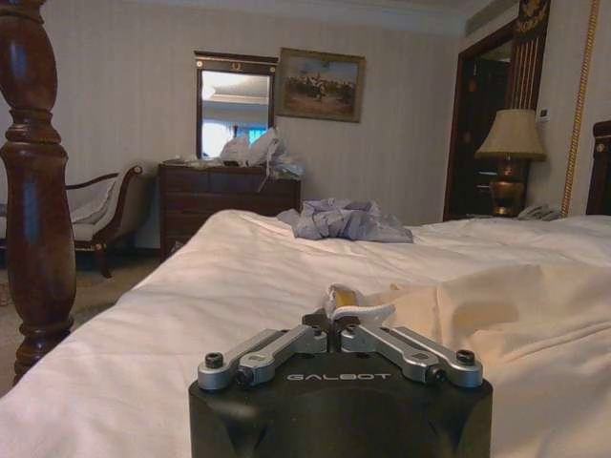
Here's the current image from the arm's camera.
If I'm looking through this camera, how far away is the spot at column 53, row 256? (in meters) 0.622 m
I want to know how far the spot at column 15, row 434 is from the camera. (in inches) 9.3 in
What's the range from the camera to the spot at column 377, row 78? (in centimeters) 348.7 cm
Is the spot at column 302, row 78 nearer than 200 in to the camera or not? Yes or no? yes
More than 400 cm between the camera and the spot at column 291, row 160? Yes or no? no
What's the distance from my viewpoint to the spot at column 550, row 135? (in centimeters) 242.6 cm
